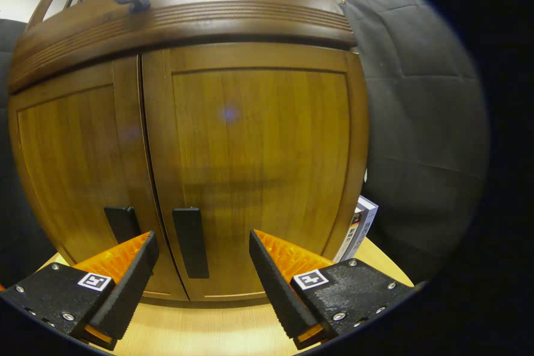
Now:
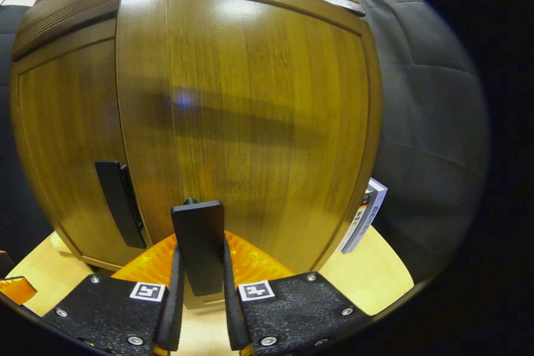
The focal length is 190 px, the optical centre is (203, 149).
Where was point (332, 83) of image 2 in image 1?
[273, 113]
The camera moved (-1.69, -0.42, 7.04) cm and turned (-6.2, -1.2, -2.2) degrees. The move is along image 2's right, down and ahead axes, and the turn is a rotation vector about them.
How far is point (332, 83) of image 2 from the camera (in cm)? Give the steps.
Same point in image 1: (273, 113)
Lens distortion: too large to triangulate
Estimated depth ≈ 11.1 cm
